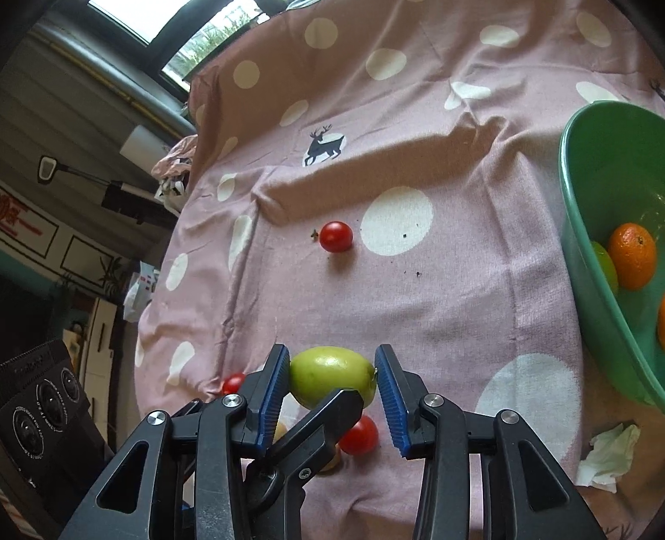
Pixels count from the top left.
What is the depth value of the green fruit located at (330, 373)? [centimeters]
roughly 10.4cm
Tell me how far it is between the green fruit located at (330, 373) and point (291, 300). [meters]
roughly 0.145m
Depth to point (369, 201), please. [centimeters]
roughly 24.5cm
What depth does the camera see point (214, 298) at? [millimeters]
roughly 308mm
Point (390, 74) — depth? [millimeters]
roughly 308mm
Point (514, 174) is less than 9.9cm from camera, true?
no
